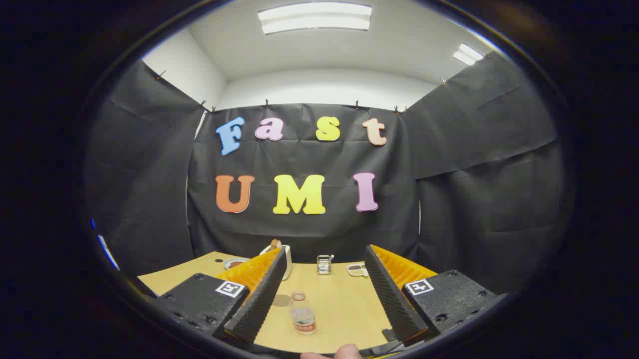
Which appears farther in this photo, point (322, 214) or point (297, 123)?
point (297, 123)

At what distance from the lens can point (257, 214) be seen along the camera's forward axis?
1032 mm

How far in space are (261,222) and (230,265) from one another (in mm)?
405

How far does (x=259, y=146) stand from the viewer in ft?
3.801

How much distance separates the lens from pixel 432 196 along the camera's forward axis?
941 mm

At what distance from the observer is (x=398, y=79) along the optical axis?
1.687m

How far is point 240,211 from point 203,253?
1.897 ft

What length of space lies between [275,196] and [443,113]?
1.354 metres

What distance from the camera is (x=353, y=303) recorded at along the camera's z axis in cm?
44.1

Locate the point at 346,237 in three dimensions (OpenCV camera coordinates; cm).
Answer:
(14.3, 38.0, 100.0)

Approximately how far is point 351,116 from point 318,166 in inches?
23.14

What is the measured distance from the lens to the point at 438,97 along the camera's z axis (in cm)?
80.6

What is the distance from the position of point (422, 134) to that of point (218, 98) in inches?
107.11

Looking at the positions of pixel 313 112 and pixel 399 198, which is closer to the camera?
pixel 399 198

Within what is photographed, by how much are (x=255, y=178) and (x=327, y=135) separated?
64.4 cm

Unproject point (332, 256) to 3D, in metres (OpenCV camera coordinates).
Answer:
(0.044, 0.413, 0.765)

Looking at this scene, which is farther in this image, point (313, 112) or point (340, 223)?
point (313, 112)

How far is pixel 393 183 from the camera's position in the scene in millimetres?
1097

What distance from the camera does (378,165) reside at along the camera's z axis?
1.110 metres

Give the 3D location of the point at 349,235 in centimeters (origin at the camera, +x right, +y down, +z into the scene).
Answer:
(16.2, 36.6, 100.4)

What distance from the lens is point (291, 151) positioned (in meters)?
1.147
